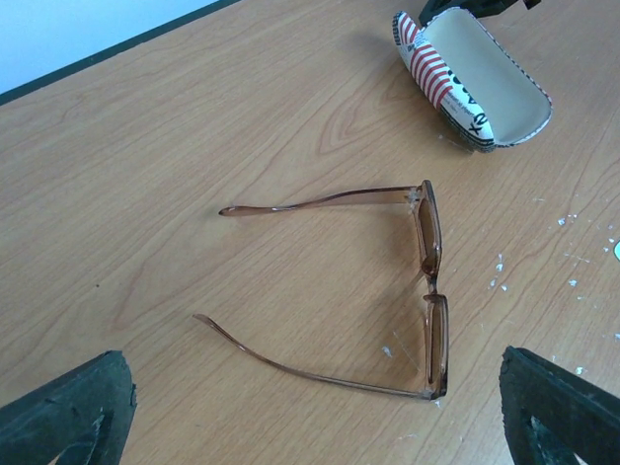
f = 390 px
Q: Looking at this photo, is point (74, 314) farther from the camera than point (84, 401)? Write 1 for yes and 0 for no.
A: 1
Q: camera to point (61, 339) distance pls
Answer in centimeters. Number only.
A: 22.8
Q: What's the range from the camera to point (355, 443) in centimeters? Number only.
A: 22.3
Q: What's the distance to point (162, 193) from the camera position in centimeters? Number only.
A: 28.5
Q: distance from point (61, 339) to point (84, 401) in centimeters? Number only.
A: 18.8
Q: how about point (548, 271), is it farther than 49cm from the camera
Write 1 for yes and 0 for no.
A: 0
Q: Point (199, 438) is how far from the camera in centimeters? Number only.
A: 21.4
